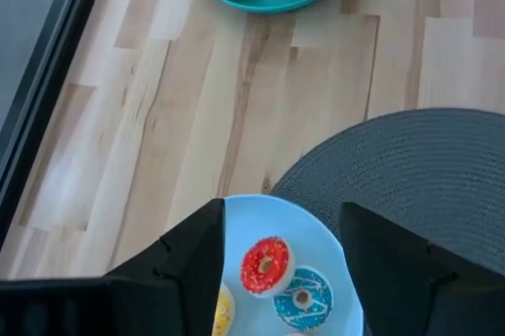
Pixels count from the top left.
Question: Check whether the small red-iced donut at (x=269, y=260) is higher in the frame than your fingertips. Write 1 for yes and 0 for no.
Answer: 0.

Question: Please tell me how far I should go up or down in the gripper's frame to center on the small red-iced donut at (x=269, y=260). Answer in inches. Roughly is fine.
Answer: 4 inches down.

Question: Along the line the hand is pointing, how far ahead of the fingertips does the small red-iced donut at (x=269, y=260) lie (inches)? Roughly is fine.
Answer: 5 inches forward.

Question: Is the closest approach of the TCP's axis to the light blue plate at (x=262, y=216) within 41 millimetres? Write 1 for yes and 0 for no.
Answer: 0

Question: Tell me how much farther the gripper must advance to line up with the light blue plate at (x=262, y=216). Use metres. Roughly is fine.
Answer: Approximately 0.16 metres.

